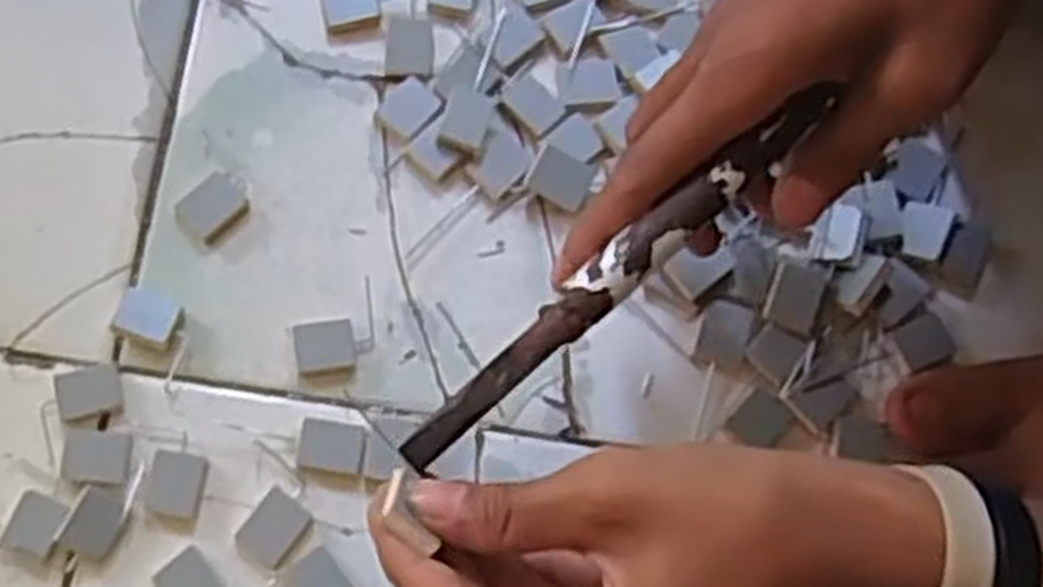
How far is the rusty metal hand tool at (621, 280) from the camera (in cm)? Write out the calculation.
Edges: (401, 462), (827, 85)
Physical size parallel to the image plane ≈ 17.4 cm
Size in the image = sqrt((827 - 401)^2 + (462 - 85)^2) = 569 px
Focal length ≈ 1170 px
Depth = focal length * physical size / size in the image = 1170 * 17.4 / 569 = 35.8 cm
